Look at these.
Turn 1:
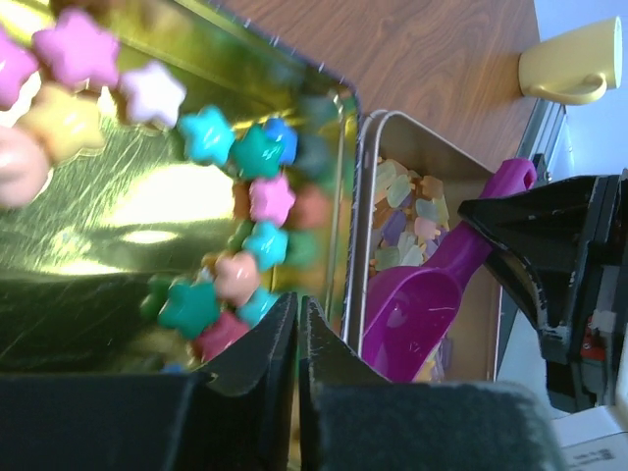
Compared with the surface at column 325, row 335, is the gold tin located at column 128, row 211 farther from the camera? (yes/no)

Yes

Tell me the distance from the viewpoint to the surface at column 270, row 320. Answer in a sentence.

The depth is 11.1 cm.

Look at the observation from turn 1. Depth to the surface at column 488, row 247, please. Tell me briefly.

23.3 cm from the camera.

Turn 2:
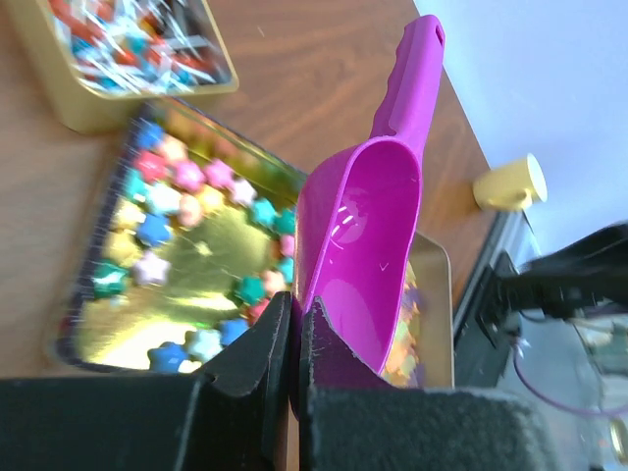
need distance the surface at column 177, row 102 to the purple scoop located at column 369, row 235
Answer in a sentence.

I'd say 16.9 cm.

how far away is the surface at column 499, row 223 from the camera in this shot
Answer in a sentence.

It's about 76.4 cm away.

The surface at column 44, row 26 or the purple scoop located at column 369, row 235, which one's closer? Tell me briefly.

The purple scoop located at column 369, row 235, it seems.

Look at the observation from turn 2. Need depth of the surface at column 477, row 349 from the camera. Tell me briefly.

Roughly 56.8 cm from the viewpoint.

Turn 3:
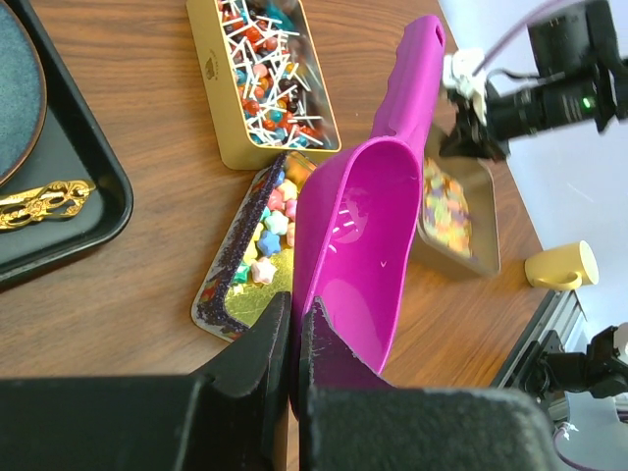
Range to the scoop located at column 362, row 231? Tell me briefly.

About 18.6 cm.

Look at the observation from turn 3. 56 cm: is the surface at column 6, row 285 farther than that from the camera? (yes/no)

No

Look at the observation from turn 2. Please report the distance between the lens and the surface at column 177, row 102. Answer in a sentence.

The surface at column 177, row 102 sits about 25.9 cm away.

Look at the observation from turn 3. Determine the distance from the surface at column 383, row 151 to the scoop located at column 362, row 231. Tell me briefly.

About 3.9 cm, straight-line.

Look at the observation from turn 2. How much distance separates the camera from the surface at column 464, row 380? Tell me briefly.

Approximately 52.3 cm.

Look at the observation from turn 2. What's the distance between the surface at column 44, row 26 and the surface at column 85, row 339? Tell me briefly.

Approximately 18.2 cm.

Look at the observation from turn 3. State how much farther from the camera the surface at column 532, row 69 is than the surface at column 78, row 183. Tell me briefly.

About 52.6 cm further away.

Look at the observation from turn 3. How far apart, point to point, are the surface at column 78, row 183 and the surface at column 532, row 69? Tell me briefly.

About 86.9 cm, straight-line.

